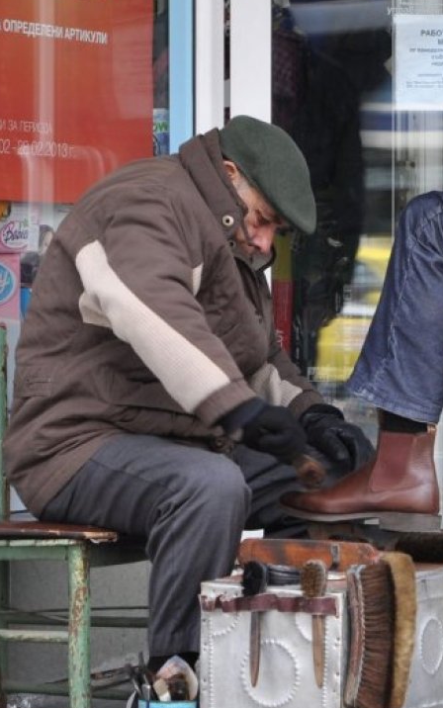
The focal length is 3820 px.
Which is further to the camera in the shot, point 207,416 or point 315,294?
point 315,294

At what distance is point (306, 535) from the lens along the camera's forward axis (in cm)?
1003

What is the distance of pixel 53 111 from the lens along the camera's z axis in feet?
37.6

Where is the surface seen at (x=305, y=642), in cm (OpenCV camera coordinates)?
(18, 60, 803)

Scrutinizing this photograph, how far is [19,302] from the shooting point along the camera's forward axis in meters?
11.2

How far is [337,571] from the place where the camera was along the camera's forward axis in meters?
8.52

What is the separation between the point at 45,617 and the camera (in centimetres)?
1007

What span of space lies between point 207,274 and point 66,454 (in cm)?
58

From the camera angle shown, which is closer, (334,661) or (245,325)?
(334,661)

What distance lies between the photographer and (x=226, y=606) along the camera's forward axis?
819cm

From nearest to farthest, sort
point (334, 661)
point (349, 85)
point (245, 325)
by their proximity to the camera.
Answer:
1. point (334, 661)
2. point (245, 325)
3. point (349, 85)

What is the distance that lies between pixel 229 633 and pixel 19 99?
334cm

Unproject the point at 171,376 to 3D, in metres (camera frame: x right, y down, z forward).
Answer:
(-0.11, 0.05, 8.32)

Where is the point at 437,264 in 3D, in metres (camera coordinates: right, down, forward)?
(0.54, -0.22, 9.53)

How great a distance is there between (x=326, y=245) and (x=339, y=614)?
4.77 m

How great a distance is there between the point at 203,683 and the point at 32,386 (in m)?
1.13

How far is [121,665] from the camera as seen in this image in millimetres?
11366

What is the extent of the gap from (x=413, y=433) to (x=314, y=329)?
120 inches

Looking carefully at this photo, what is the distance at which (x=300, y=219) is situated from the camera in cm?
939

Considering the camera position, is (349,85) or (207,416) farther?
(349,85)

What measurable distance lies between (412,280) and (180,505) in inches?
48.7

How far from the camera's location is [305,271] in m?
12.6

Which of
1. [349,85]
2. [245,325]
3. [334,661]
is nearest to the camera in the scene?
[334,661]
